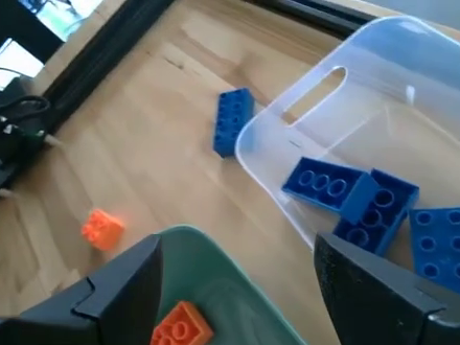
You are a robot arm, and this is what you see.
To put the blue block seen at <441, 229> dead centre, is aiming the camera a bit more to the right the correct fix? Format: JSON
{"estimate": "yes"}
To set a block down between the blue block seen at <441, 229> and the blue brick seen at <235, 100> in the image, which side of the blue block seen at <441, 229> should it go on, left or right? Format: JSON
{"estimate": "left"}
